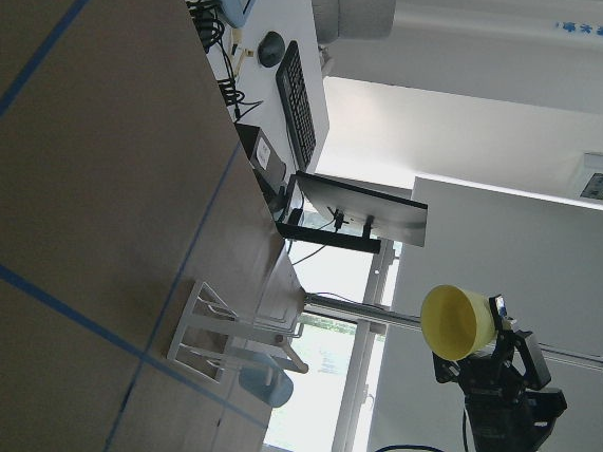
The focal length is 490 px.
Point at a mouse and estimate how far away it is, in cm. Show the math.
Location: (270, 48)
Endpoints: (263, 66), (278, 35)
Apparent size = √((278 − 263)² + (66 − 35)²) = 34 px
Physical size ≈ 8.5 cm
Distance = focal length × physical size / apparent size = 490 × 8.5 / 34 = 122.5 cm
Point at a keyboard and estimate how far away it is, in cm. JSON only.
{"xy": [289, 72], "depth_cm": 132.1}
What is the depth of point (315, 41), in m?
1.543
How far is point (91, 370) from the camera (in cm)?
59.3
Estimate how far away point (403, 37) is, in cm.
250.8
